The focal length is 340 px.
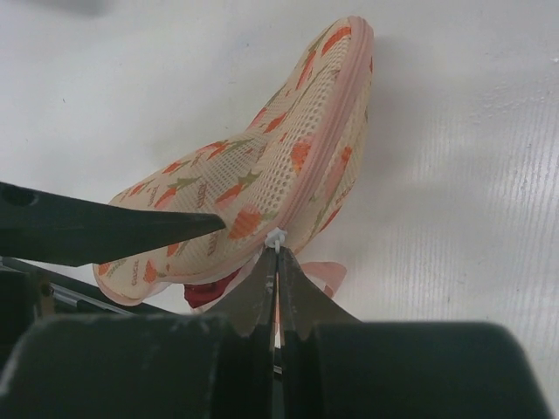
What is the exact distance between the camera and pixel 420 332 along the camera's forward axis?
0.032 metres

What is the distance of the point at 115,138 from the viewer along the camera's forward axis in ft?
1.417

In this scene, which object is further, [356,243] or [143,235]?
[356,243]

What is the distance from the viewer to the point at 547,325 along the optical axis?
22.9 centimetres

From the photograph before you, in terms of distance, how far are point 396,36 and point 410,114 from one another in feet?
0.190

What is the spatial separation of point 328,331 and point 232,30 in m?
0.342

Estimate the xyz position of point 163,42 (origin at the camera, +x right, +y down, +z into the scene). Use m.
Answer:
(-0.126, -0.185, 0.364)

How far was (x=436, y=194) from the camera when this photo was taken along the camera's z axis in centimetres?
25.1

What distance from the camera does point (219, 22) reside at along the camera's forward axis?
323 millimetres

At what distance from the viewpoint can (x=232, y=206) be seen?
0.543ft

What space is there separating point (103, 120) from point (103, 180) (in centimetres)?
8.0

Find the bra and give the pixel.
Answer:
[205, 291]

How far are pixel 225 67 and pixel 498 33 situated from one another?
22.4cm

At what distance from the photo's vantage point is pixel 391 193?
267mm

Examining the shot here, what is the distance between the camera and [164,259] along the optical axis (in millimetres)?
212

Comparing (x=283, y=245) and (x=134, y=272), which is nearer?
(x=283, y=245)

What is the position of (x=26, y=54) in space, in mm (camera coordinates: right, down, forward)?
(-381, -240, 507)

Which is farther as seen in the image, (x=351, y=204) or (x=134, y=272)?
(x=351, y=204)
